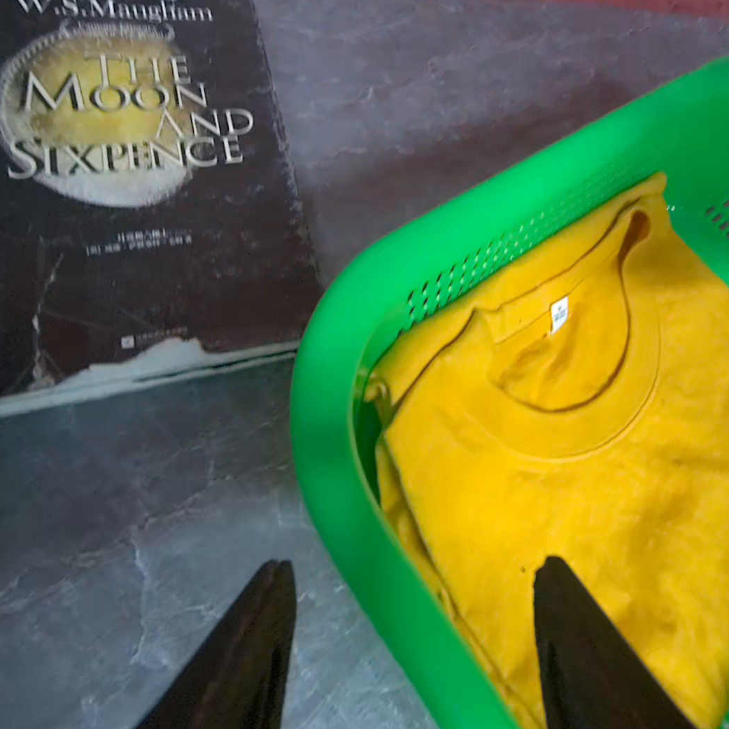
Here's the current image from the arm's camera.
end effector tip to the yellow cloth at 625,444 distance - 19.8 cm
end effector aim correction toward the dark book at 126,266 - left by 12.8 cm and up by 1.0 cm
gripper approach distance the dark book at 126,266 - 13.4 cm
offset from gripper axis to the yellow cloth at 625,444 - right by 11.5 cm and down by 8.7 cm
